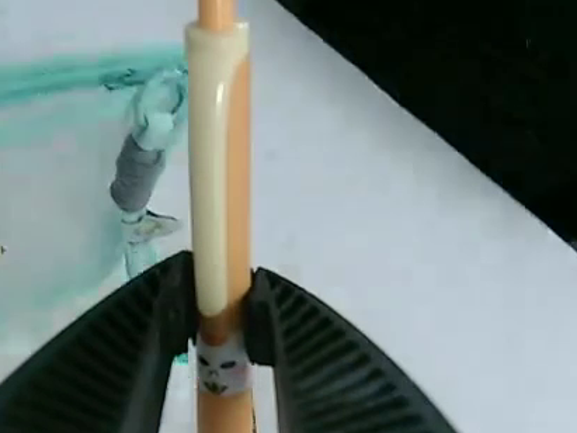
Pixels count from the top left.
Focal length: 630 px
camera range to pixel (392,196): 50.2 centimetres.
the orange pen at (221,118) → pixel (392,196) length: 39.9 centimetres.
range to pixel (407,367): 43.7 centimetres.
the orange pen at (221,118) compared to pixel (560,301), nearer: The orange pen at (221,118).
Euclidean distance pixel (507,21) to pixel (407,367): 33.8 centimetres.
